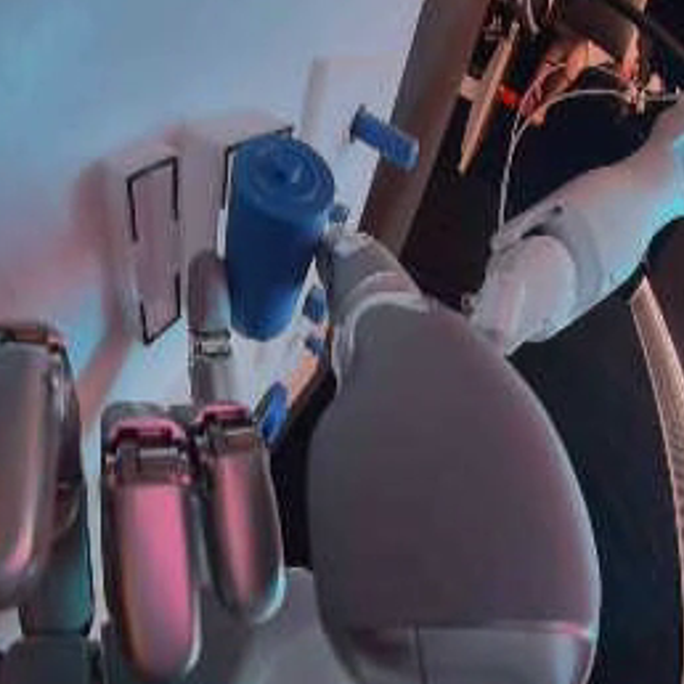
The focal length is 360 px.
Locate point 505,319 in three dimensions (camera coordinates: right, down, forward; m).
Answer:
(0.163, -0.019, 0.341)

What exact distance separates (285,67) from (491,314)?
28.0cm

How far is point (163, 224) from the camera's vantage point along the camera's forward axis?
3.94 inches

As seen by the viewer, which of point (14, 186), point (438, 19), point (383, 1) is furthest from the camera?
point (438, 19)

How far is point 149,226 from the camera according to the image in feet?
0.31

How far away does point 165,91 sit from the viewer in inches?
3.57

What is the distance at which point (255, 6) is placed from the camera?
0.11 meters

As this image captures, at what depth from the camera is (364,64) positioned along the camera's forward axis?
202mm

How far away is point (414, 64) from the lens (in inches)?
12.19

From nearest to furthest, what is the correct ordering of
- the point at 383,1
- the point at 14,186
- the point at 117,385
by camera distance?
1. the point at 14,186
2. the point at 117,385
3. the point at 383,1

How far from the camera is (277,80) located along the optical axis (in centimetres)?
13.7

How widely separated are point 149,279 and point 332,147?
138mm

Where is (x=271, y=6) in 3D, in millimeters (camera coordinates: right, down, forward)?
(-22, -103, 113)

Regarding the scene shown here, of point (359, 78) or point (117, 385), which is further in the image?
point (359, 78)

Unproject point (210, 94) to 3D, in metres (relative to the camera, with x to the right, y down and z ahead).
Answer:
(-0.043, -0.070, 0.108)

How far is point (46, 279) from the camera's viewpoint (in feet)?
0.26

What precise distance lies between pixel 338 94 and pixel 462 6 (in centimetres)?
33.8

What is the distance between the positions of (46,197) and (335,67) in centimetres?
15.4

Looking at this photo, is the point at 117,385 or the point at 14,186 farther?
the point at 117,385

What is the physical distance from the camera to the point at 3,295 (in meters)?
0.07

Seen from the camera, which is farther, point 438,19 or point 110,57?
point 438,19

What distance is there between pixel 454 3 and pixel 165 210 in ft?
1.36

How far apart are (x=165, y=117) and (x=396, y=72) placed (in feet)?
0.74
